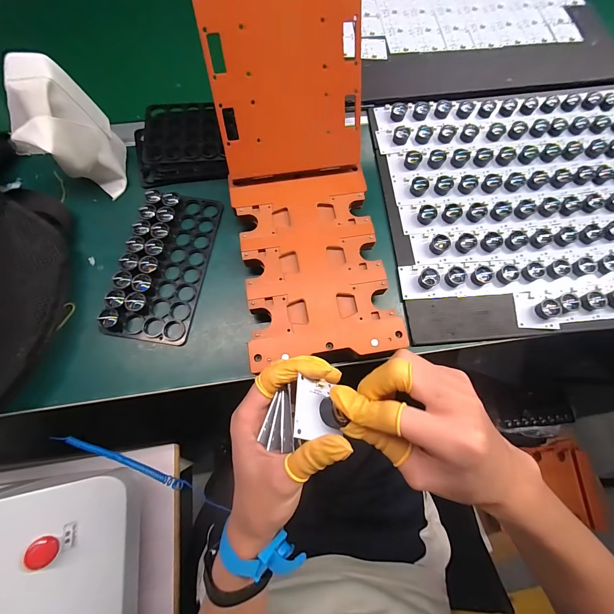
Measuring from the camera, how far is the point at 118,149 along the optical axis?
39.7cm

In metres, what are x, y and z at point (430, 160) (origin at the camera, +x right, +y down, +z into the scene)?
(0.172, -0.205, 0.420)

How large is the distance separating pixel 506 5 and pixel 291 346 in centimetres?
69.9

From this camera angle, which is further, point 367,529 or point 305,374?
point 367,529

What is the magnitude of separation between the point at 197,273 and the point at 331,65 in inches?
10.82

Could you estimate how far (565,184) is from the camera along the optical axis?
1.388 feet

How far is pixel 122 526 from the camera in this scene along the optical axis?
402 mm

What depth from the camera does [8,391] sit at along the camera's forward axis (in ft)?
0.984

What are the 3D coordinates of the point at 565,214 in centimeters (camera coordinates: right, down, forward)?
(34.9, -12.4, 40.6)

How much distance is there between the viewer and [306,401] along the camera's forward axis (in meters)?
0.212

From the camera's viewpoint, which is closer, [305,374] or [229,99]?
[305,374]

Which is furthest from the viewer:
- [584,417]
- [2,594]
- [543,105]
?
[584,417]

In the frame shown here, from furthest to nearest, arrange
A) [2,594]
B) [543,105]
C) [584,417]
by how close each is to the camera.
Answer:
[584,417] > [543,105] > [2,594]

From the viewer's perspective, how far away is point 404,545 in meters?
0.396

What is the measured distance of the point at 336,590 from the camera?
0.368 meters

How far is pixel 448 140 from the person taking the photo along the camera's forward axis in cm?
43.5

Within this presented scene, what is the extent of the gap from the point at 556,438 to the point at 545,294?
0.728m

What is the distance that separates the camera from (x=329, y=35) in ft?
1.002

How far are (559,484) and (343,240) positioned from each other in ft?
2.912

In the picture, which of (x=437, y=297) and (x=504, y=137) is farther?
(x=504, y=137)

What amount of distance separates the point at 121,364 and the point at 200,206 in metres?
0.222

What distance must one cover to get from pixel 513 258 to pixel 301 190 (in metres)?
0.285

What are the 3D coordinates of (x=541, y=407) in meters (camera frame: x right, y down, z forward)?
(0.656, 0.280, 0.841)
